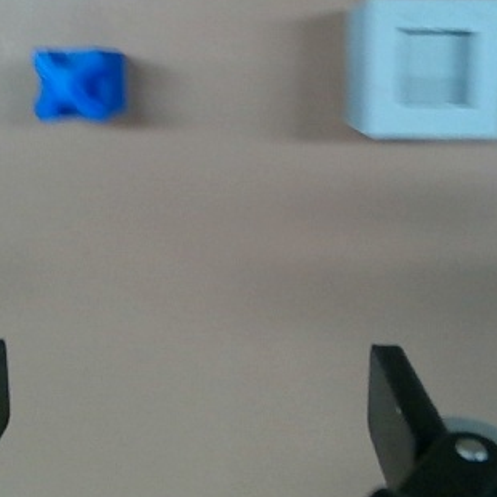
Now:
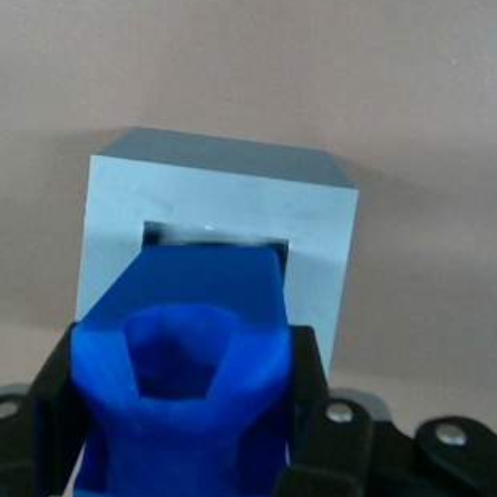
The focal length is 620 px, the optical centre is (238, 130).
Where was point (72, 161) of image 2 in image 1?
[315, 34]
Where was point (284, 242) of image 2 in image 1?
[473, 32]
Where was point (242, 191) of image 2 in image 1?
[450, 7]
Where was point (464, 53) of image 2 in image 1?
out of view
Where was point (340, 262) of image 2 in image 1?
out of view
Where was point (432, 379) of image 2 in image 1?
out of view
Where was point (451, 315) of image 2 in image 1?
out of view
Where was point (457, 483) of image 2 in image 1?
on the gripper
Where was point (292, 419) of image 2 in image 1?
on the gripper
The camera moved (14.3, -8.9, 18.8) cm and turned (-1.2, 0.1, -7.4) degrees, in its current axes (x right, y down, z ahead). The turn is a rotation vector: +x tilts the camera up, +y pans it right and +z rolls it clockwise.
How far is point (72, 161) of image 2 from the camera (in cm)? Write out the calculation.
Same point in image 1: (315, 34)
Lens distortion: small
Corrected for the turn = (315, 34) rotated by (1.2, -0.1, 7.4) degrees = (327, 31)
Disparity in x = 327 − 72 = 255 px
Pixels from centre = 327 − 238 = 89 px
Depth = (focal length × move right − pixels from centre × move ahead) ÷ disparity = (620 × 14.3 − 89 × 18.8) ÷ 255 = (8866 − 1673.2) ÷ 255 = 7192.8 ÷ 255 = 28.2 cm
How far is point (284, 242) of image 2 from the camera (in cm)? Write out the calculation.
Same point in image 1: (473, 32)
Lens distortion: small
Corrected for the turn = (473, 32) rotated by (1.2, -0.1, 7.4) degrees = (484, 50)
Disparity in x = 484 − 284 = 200 px
Pixels from centre = 484 − 238 = 246 px
Depth = (focal length × move right − pixels from centre × move ahead) ÷ disparity = (620 × 14.3 − 246 × 18.8) ÷ 200 = (8866 − 4624.8) ÷ 200 = 4241.2 ÷ 200 = 21.2 cm
